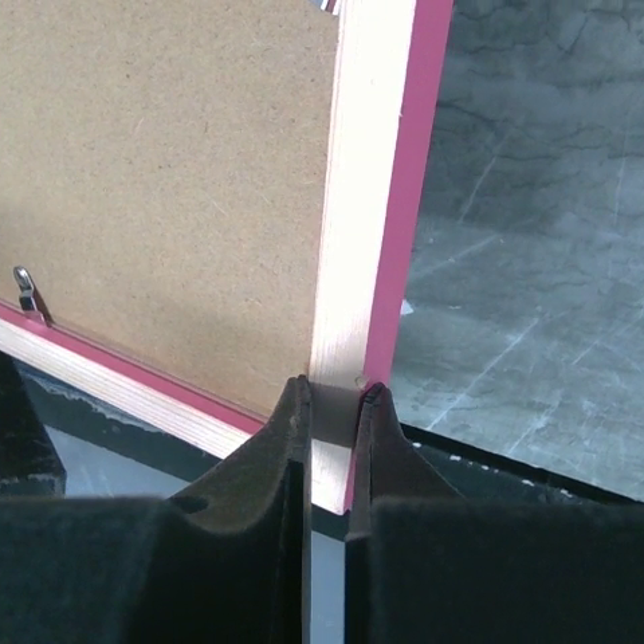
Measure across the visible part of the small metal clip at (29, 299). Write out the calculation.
Physical size ≈ 2.1 cm
Edges: (16, 268), (40, 323)
Size in pixels = √((40 − 16)² + (323 − 268)²) = 60 px
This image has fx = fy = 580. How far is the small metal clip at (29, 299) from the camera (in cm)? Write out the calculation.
Depth = focal length × physical size ÷ size in pixels = 580 × 2.1 ÷ 60 = 20.3 cm
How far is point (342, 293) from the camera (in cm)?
12.2
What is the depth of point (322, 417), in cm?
11.2
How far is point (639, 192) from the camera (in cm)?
19.5
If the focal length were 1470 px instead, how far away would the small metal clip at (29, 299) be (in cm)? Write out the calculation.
Depth = focal length × physical size ÷ size in pixels = 1470 × 2.1 ÷ 60 = 51.5 cm
